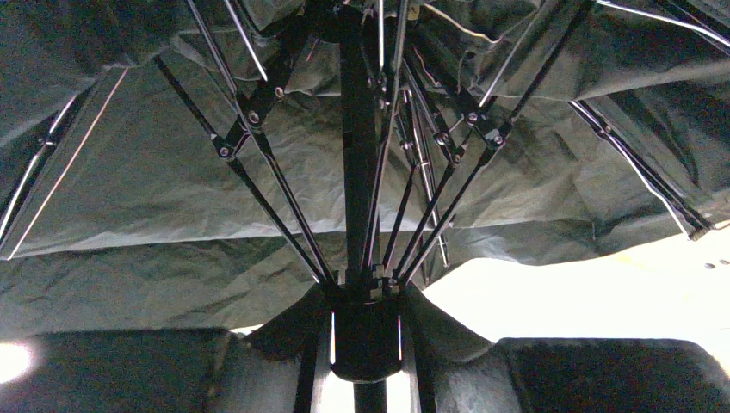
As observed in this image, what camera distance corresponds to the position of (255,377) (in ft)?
0.10

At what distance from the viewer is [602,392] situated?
0.03 meters

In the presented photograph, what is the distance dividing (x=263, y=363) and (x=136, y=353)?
0.039 ft

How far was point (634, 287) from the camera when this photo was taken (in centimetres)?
64.4

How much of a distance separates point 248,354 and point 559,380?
0.03m

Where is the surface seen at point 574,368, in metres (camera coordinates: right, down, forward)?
(0.017, 0.013, 0.032)

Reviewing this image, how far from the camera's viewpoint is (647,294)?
0.64 m

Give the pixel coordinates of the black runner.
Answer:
[365,330]

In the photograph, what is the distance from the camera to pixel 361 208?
128 mm

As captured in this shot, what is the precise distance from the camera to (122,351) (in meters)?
0.03

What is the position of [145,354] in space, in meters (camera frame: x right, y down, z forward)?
(-0.020, 0.013, 0.033)

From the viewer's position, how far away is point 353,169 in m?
0.13

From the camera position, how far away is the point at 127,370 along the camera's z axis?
32 mm
